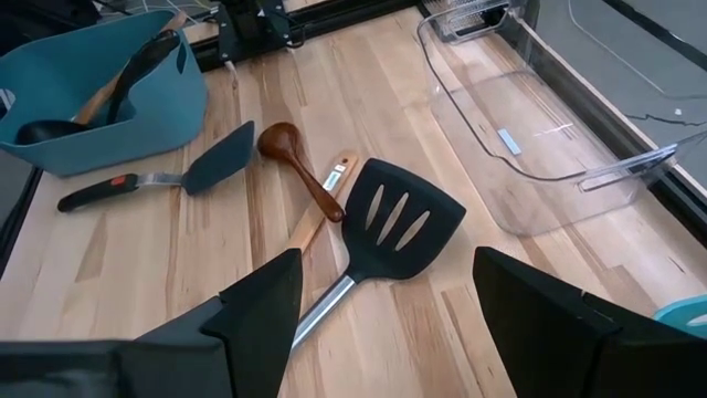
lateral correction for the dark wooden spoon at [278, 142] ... 12 cm to the left
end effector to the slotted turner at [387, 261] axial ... 21 cm
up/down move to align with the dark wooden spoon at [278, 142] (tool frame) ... 4 cm down
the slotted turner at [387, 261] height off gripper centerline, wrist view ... 12 cm down
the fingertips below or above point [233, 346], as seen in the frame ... above
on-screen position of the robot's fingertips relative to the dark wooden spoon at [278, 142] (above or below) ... below
